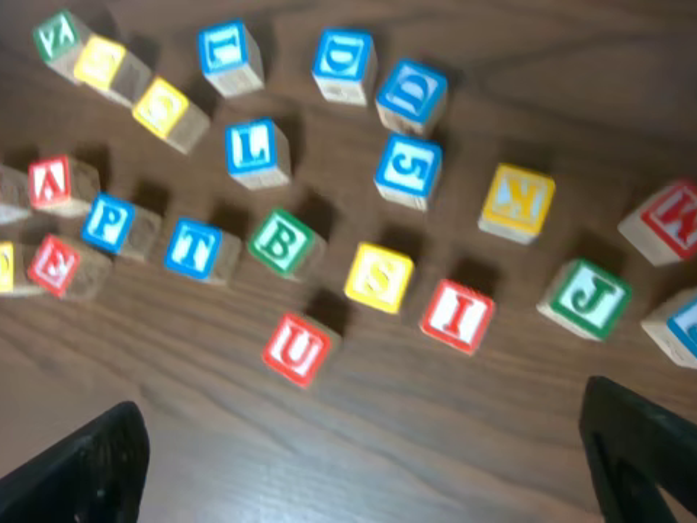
What forward distance along the gripper's axis separates the fingertips from the yellow block at (384, 268)? Tell me briefly.
Approximately 15.6 centimeters.
State the lateral offset of the yellow block at (384, 268) with respect to the gripper tips. Tell me briefly.
Probably 1.8 centimeters right.
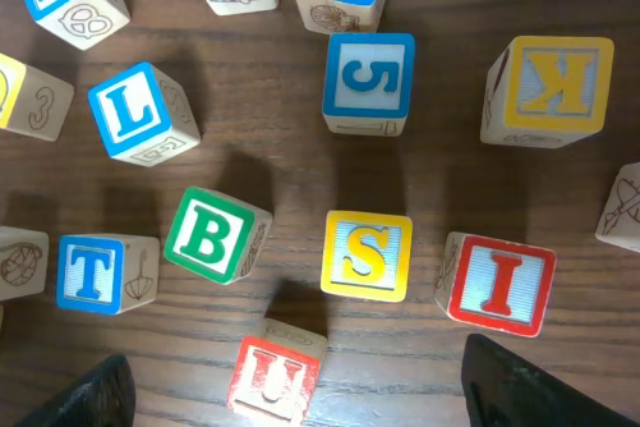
What forward distance along the gripper's axis separates the fingertips from the yellow block at (367, 253)? Tell me briefly.
Approximately 5.8 centimeters.
State the lateral offset of the blue block at (91, 256) with respect to the gripper tips. Tell me briefly.
Probably 7.9 centimeters left.
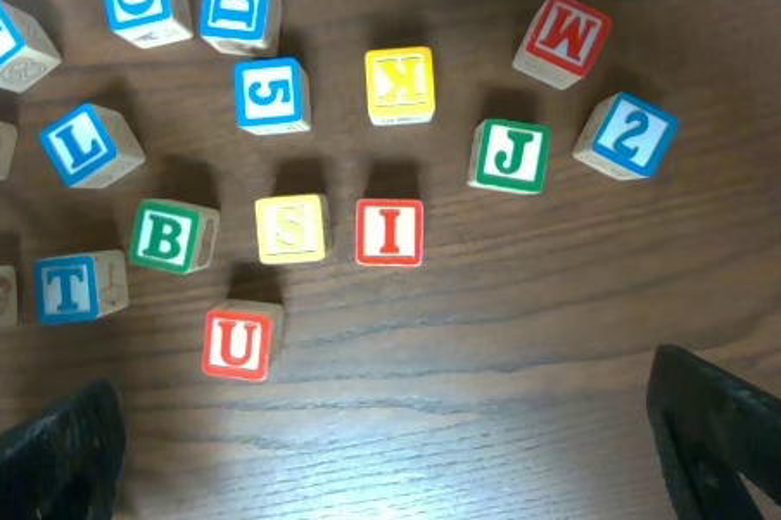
What forward distance along the gripper's axis separates the fingertips from the yellow-edged block at (398, 68)? Tell me briefly.
Approximately 18.5 centimeters.
State the lateral offset of the yellow block at (291, 215) with respect to the gripper tips. Tell me briefly.
Probably 3.6 centimeters left.
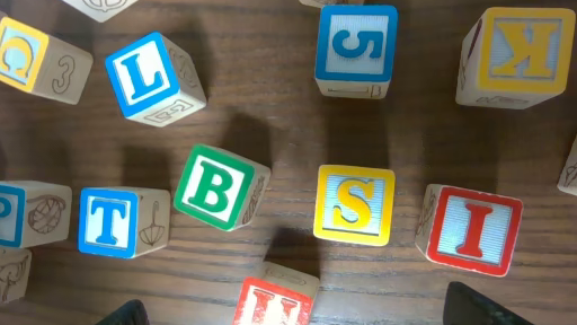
What forward distance along the gripper's axis separates the fingertips from the yellow block at (354, 195)? Tell me briefly.
Approximately 5.9 centimeters.
State the lateral offset of the yellow block at (354, 195) with respect to the gripper tips. Tell me briefly.
Probably 2.7 centimeters right.
